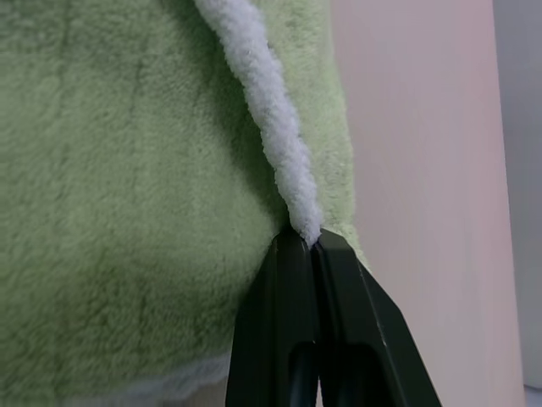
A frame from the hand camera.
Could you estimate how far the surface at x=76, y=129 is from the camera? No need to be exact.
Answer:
It's 0.06 m away.
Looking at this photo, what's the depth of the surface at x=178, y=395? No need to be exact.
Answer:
Maybe 0.07 m.
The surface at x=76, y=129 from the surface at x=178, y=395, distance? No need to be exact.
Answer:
Around 0.06 m.
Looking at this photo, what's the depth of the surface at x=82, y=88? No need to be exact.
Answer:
Maybe 0.06 m.
